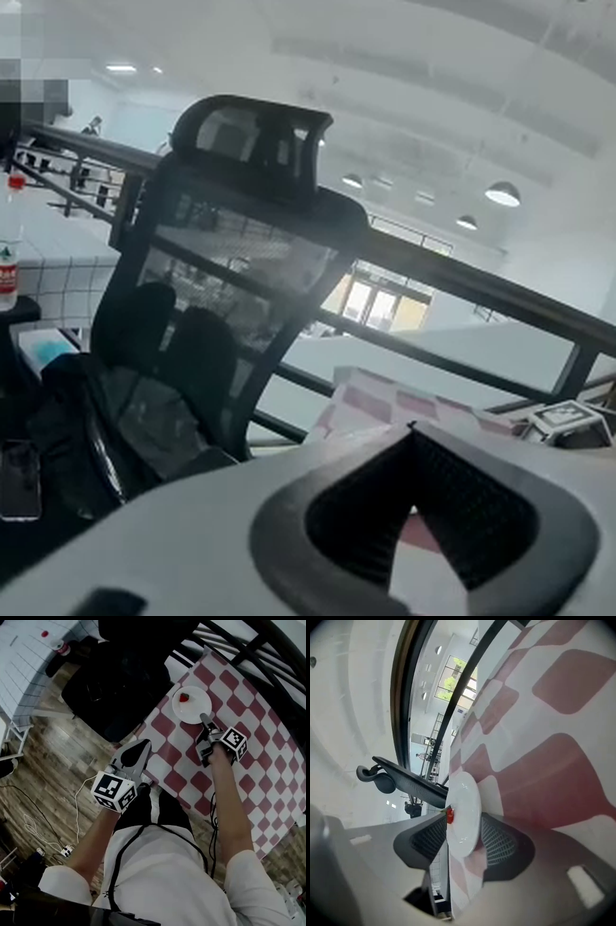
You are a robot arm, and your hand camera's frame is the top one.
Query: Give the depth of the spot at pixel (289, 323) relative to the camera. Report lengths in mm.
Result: 483 mm.
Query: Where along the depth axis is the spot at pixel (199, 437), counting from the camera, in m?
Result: 0.504 m.
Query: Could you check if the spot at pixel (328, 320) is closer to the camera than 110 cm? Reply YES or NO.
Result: YES.
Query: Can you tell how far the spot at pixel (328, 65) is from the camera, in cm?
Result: 377.7 cm.
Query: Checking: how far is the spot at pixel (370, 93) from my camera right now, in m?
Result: 3.986 m.
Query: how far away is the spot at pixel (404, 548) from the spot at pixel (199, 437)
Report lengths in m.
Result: 0.386 m.
